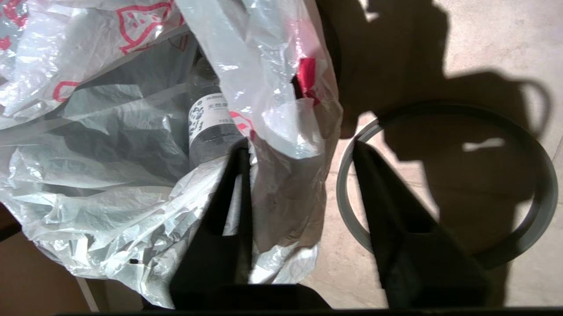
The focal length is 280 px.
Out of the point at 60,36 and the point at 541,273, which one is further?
the point at 541,273

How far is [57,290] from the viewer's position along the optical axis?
75.3 cm

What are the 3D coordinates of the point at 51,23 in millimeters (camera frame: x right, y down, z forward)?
(-111, -66, 136)

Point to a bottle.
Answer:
(211, 127)

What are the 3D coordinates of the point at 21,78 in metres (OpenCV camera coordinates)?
(-0.128, -0.040, 0.138)

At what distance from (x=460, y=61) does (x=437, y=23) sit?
0.163 ft

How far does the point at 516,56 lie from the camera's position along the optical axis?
292 millimetres

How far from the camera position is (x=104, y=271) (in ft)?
0.57

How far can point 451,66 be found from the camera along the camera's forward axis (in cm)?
31.6

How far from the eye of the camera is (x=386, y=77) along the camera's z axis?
34.6 centimetres

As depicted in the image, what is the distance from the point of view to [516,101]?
308 millimetres

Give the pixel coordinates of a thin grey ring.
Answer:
(444,184)

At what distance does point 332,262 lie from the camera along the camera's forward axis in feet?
1.62

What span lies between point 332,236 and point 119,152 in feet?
1.16

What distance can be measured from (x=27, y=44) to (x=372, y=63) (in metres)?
0.32

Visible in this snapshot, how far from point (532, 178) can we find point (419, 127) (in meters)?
0.14

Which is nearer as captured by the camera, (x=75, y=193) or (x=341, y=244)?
(x=75, y=193)

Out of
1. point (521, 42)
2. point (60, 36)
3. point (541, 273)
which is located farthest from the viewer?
point (541, 273)

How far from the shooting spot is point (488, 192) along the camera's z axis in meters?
0.36
